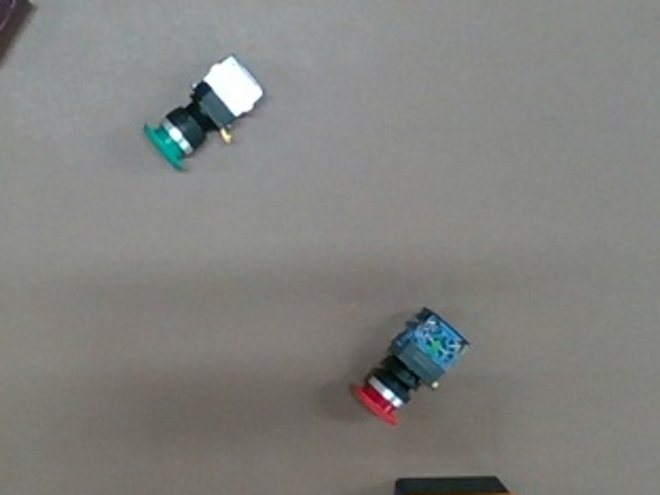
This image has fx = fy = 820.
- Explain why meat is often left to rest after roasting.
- Resting lets the juices settle back through the meat, so less runs out when it is carved.
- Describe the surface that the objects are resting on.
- A plain, greyish-brown flat surface
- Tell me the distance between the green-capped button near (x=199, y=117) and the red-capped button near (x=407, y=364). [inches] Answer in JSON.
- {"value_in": 8.4}
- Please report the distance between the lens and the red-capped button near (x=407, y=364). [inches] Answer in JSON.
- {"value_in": 22.1}
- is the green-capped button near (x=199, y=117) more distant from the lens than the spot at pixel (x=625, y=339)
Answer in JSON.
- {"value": false}
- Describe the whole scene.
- Two push-button switches lie on their sides on a plain greyish-brown surface, one with a green cap at the upper left and one with a red cap at the lower right. The green one has a white block at its back, while the red one has a bluish block. Parts of other dark objects show at the top left corner and the bottom edge.
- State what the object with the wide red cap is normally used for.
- Stopping a machine when pressed
